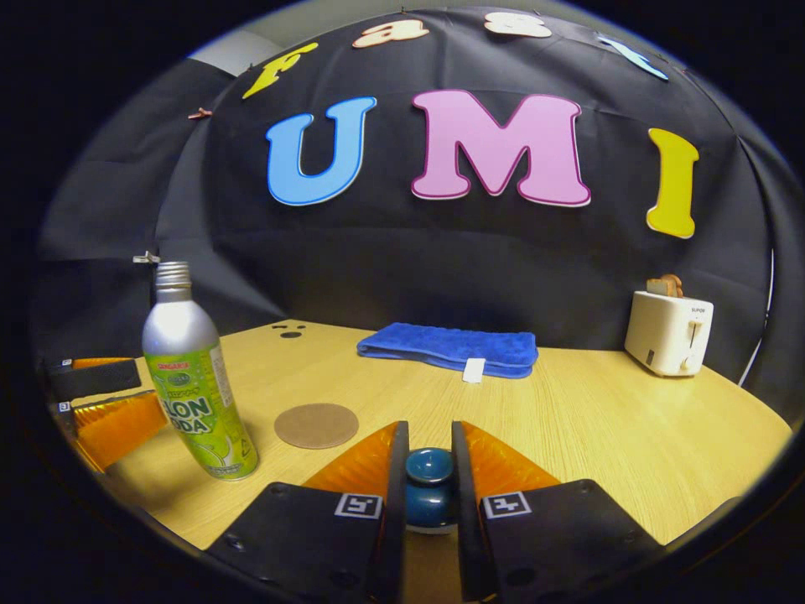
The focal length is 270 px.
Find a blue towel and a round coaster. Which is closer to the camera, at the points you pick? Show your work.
Blue towel: pixel (444, 346), depth ≈ 53.1 cm
Round coaster: pixel (320, 424), depth ≈ 26.0 cm
Depths: 26.0 < 53.1
Closer: round coaster
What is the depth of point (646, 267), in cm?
45.9
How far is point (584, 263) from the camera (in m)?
0.506
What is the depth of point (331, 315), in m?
0.723
